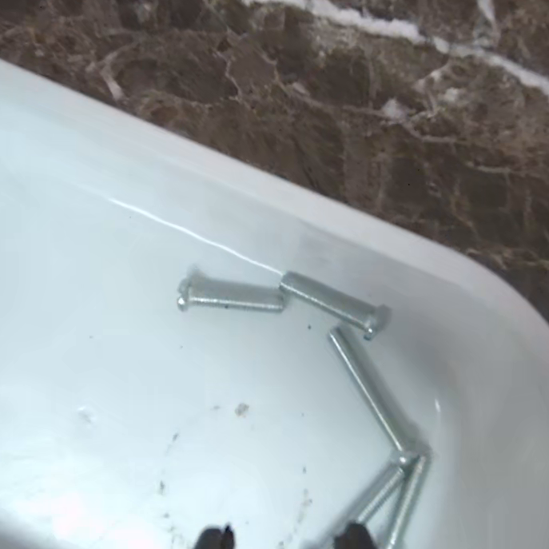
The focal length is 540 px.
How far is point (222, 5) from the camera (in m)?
0.181
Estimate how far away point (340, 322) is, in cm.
17.3
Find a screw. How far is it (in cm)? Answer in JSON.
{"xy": [369, 316], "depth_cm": 17.2}
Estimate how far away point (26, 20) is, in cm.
18.3
